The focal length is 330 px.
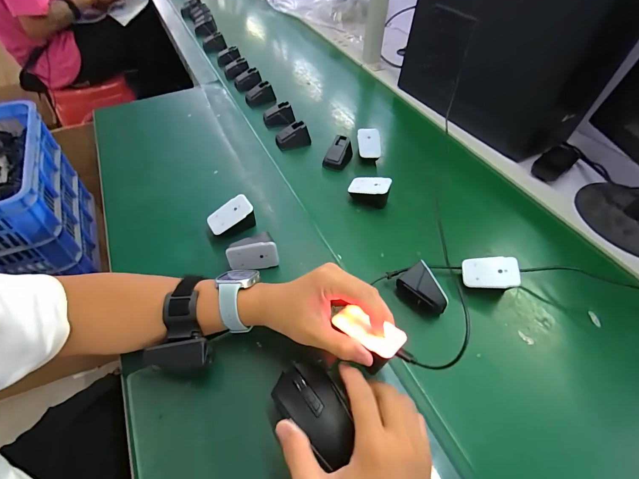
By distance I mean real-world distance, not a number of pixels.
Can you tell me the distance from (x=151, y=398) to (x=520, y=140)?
83.3 cm

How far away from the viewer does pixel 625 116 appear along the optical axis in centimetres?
58.6

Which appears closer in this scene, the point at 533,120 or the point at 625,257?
the point at 625,257

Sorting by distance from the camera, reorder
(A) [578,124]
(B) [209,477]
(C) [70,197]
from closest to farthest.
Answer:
(B) [209,477] → (A) [578,124] → (C) [70,197]

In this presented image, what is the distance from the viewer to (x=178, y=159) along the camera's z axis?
633 mm

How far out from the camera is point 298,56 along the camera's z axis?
1.284 m

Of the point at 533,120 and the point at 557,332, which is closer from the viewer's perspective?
the point at 557,332

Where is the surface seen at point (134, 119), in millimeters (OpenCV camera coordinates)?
(-410, -265, 732)

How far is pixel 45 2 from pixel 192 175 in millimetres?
977

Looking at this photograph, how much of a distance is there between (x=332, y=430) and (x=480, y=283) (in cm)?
27.2

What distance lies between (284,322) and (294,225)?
25.4 cm

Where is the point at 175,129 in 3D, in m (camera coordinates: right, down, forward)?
(-0.314, -0.238, 0.717)

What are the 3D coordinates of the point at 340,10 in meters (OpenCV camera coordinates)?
(0.072, -0.787, 1.144)

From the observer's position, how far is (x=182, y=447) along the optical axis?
0.352 metres

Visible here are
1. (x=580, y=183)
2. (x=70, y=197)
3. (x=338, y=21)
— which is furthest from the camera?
(x=338, y=21)

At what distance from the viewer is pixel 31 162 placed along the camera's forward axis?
70.8cm

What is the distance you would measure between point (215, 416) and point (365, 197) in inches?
14.91

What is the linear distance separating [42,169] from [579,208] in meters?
1.100

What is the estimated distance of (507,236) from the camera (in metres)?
0.547

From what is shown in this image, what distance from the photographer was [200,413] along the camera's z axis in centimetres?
37.0

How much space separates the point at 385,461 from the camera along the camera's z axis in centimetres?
25.2

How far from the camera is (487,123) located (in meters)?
0.741

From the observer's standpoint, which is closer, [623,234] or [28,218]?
[623,234]
